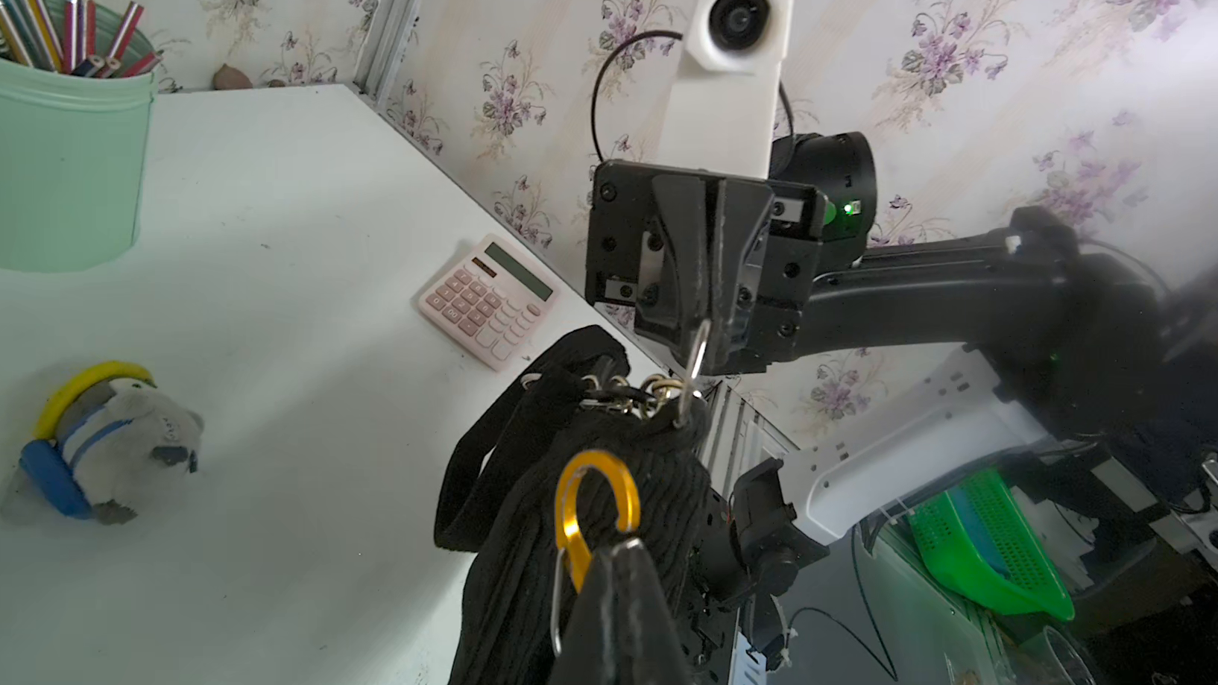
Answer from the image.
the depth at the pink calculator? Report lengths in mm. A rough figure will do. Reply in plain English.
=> In this image, the depth of the pink calculator is roughly 586 mm.
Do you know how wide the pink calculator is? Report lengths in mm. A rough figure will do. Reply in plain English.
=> The estimated width of the pink calculator is 116 mm.
